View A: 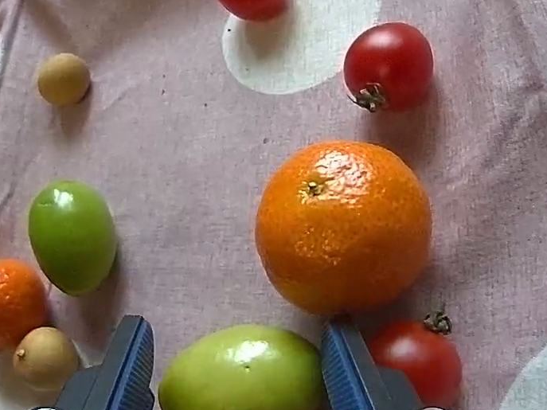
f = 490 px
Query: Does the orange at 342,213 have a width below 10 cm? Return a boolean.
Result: true
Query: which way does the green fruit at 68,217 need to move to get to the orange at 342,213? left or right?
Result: right
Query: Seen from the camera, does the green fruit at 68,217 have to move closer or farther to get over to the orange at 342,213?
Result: closer
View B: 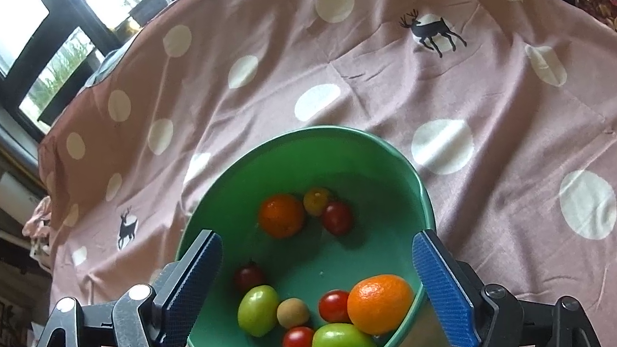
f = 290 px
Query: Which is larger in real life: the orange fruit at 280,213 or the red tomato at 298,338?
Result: orange fruit
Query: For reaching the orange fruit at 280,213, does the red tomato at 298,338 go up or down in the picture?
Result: up
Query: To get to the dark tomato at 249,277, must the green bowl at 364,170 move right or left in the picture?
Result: left
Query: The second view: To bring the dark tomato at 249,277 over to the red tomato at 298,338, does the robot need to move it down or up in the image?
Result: down
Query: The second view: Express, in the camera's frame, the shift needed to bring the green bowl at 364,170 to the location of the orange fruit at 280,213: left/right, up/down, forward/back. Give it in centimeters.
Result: left 7.4 / down 3.9 / forward 0.7
